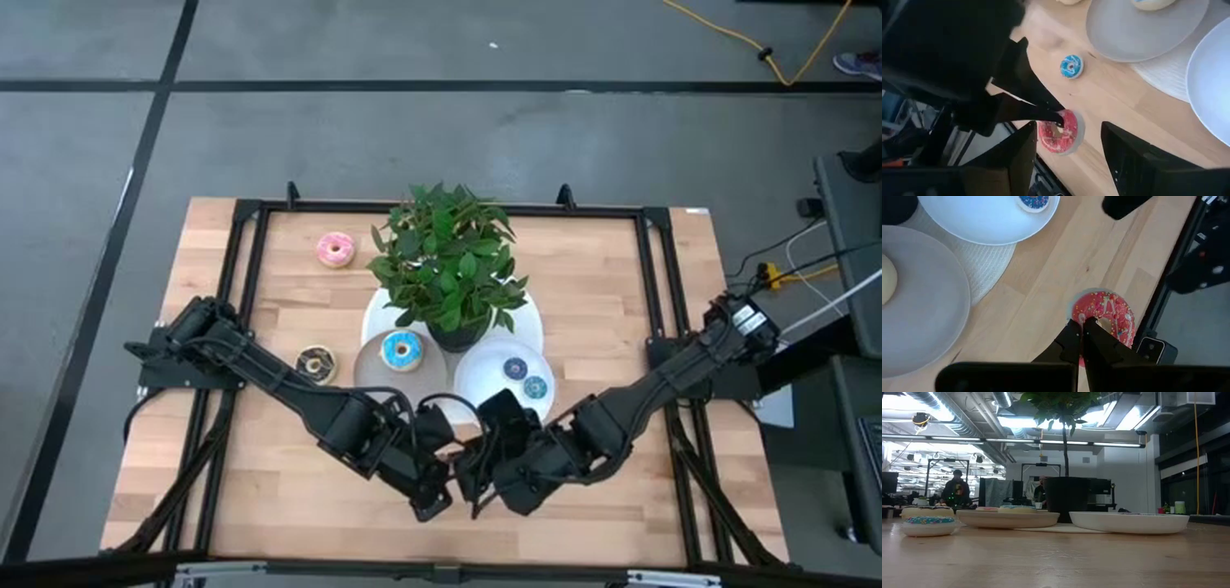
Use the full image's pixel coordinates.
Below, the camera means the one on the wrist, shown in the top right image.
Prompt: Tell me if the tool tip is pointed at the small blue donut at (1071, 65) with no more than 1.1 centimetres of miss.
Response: Nope.

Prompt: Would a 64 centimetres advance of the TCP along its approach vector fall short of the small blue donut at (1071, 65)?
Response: Nope.

